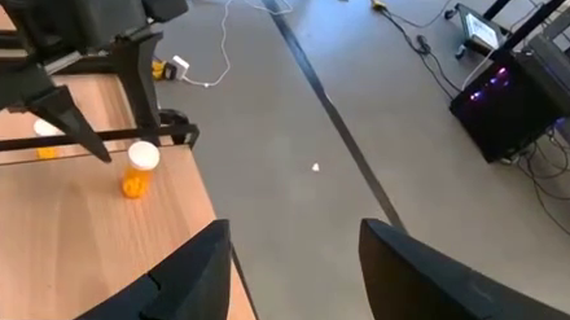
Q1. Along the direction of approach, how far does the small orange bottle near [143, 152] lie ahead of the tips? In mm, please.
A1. 244 millimeters

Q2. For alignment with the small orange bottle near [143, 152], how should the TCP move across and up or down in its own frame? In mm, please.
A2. left: 113 millimeters; down: 62 millimeters

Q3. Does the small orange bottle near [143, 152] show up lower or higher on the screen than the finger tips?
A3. higher

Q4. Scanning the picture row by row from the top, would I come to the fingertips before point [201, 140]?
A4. no

